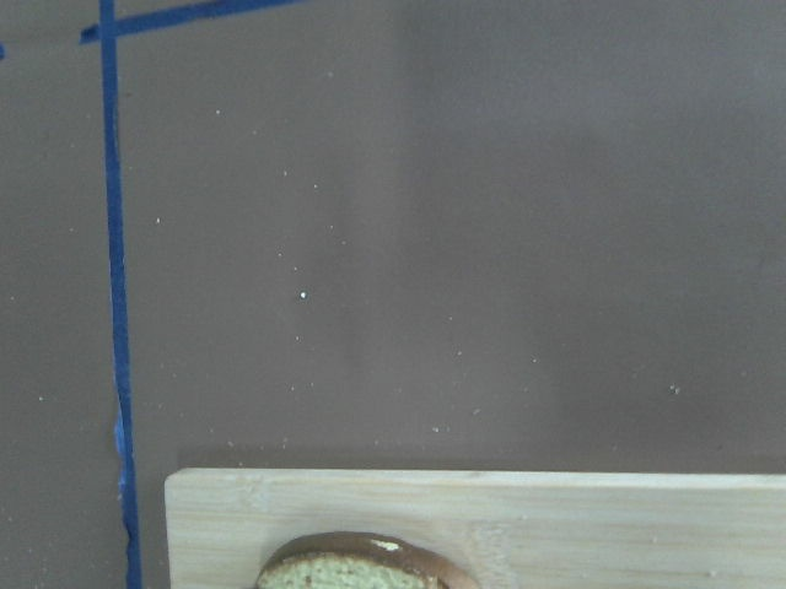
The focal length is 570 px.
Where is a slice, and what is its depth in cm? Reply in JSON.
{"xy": [337, 558], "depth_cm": 21.4}
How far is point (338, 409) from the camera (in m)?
0.240
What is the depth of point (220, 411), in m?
0.254
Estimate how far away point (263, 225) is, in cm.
24.8
